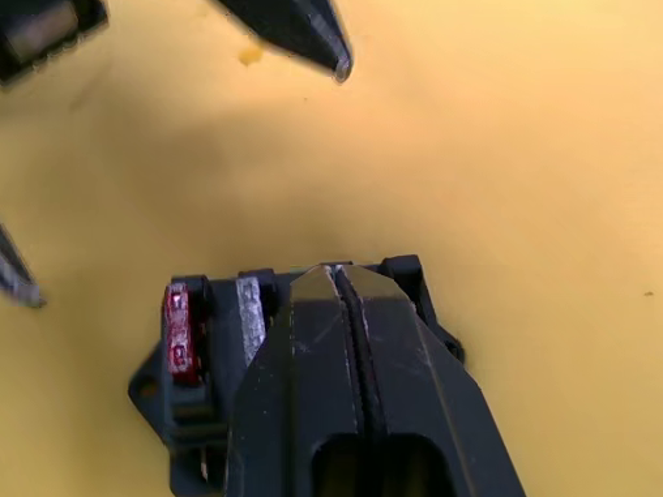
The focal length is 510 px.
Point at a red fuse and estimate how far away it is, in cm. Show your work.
Location: (178, 316)
Edges: (173, 283), (185, 384)
Size in the image = √((185 − 173)² + (384 − 283)²) = 102 px
Real size ≈ 2.3 cm
Depth = focal length × real size ÷ size in the image = 510 × 2.3 ÷ 102 = 11.5 cm
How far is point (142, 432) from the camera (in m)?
0.12
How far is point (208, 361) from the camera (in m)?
0.12
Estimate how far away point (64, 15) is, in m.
0.13
